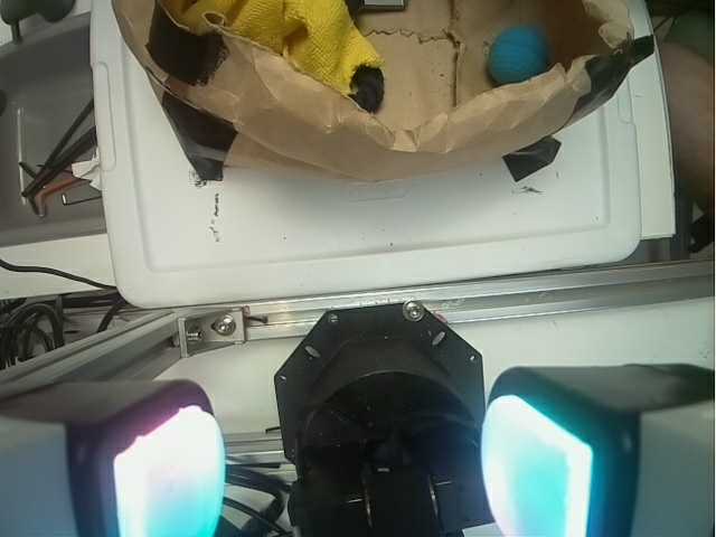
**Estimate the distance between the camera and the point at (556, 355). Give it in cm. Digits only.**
26

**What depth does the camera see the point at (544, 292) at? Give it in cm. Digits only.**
26

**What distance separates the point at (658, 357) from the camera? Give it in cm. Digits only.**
26

